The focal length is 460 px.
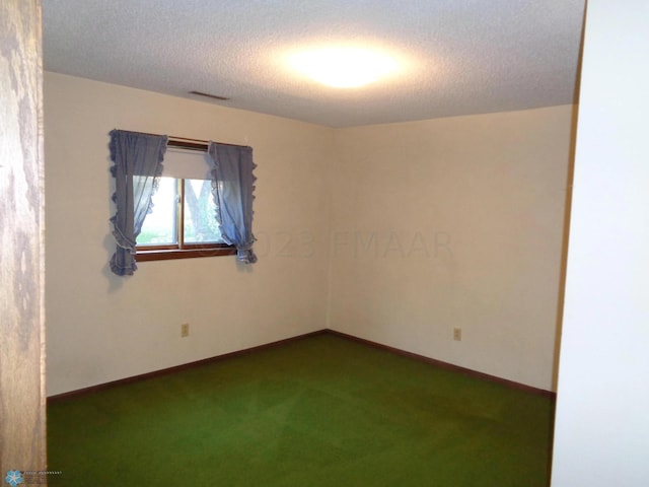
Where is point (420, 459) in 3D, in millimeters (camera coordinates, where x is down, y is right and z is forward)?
(1331, 592, 2820)

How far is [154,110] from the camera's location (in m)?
3.78

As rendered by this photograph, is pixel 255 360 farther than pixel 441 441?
Yes

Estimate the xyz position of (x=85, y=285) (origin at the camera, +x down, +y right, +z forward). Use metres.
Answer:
(0.32, -1.84, 3.52)

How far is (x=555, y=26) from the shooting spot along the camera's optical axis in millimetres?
2109

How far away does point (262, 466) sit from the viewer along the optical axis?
2.71m

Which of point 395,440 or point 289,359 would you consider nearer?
point 395,440

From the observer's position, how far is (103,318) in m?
3.63

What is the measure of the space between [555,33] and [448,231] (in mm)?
2382

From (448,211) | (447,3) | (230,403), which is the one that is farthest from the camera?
(448,211)

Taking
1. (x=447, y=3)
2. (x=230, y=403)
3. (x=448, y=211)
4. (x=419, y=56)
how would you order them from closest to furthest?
(x=447, y=3) → (x=419, y=56) → (x=230, y=403) → (x=448, y=211)

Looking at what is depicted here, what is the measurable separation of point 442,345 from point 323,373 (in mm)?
1208

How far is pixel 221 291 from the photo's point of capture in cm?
441

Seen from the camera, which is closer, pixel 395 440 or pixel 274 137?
pixel 395 440

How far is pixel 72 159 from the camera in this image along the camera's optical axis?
11.1 ft

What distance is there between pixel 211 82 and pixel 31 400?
2.95m

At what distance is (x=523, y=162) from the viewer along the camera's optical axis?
3.90m

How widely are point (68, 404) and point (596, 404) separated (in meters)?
3.43

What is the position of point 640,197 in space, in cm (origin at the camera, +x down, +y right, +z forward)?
(-14, 98, 142)

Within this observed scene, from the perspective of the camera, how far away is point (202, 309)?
4.27 m

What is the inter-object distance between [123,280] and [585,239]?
335 centimetres

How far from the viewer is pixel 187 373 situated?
4.09 meters

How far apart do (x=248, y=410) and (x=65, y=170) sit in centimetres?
223
